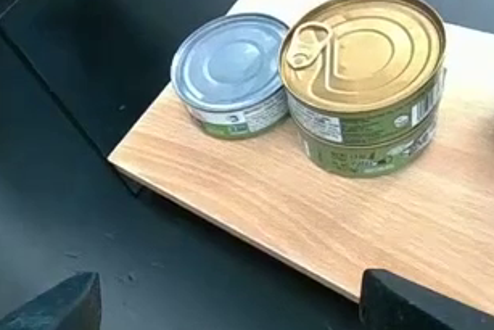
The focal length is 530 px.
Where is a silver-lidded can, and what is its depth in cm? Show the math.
Position in the image: (230, 70)
Edge pixels: (229, 15), (229, 137)
Size in the image = 137 − 15 = 122 px
Actual size ≈ 8.4 cm
Depth = focal length × actual size / size in the image = 530 × 8.4 / 122 = 36.5 cm
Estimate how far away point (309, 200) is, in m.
0.320
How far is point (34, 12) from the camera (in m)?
0.581
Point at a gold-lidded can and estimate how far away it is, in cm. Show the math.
Position in the image: (366, 73)
Edge pixels: (280, 68), (443, 68)
Size in the image = 443 − 280 = 163 px
Actual size ≈ 8.2 cm
Depth = focal length × actual size / size in the image = 530 × 8.2 / 163 = 26.7 cm
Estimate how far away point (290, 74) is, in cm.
28.6
